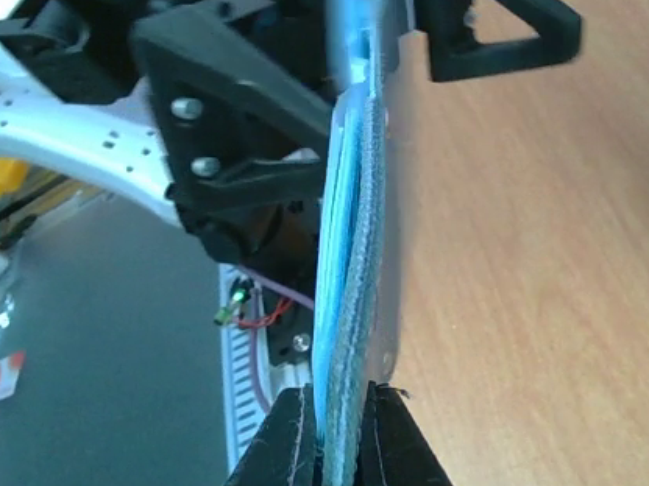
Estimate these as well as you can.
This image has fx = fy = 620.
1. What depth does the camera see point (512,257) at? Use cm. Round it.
46 cm
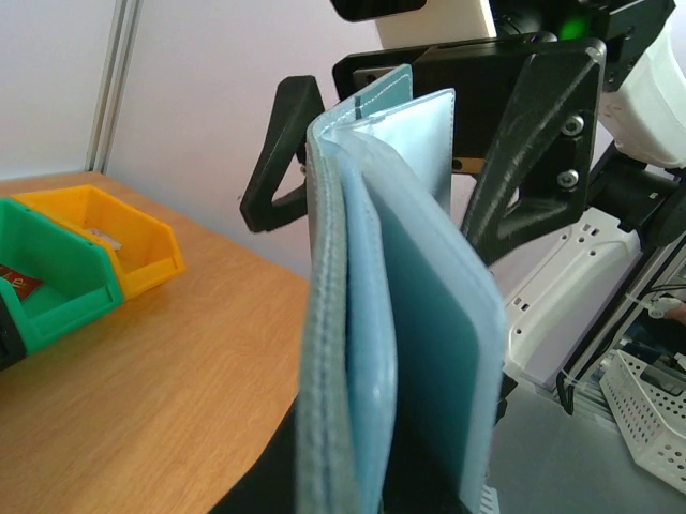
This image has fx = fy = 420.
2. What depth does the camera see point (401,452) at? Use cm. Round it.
6 cm
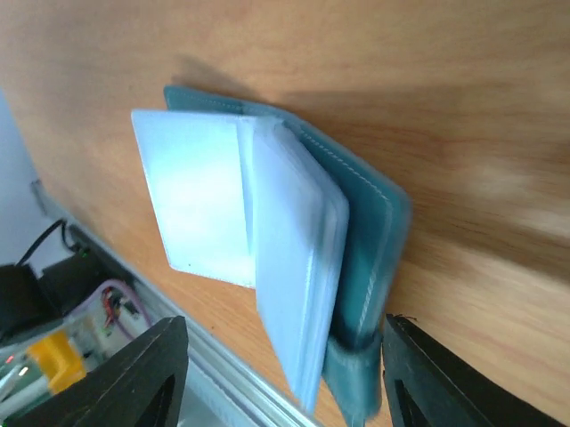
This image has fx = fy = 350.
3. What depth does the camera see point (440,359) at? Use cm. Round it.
7 cm
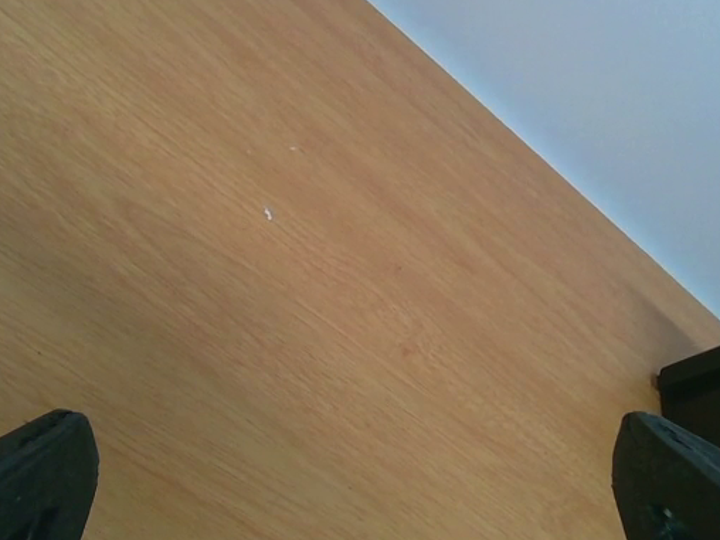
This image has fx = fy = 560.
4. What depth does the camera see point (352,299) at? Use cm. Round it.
31 cm
